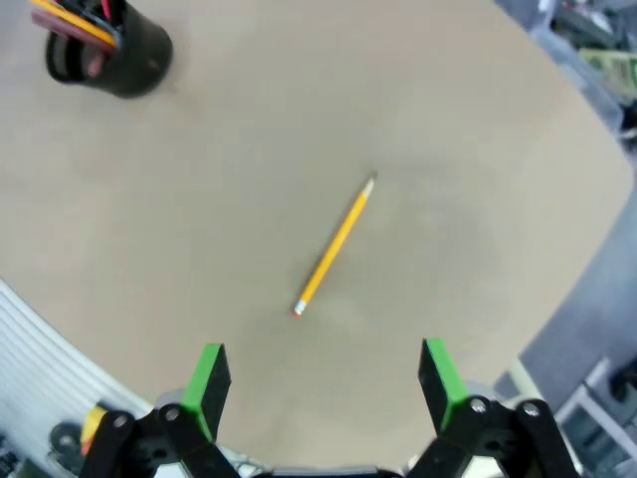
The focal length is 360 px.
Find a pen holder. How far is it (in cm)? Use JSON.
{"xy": [137, 65], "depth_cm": 24.6}
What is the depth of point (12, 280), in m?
0.341
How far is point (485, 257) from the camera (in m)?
0.350
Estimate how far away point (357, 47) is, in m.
0.298
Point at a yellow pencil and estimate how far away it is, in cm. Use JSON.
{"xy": [328, 258], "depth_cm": 33.8}
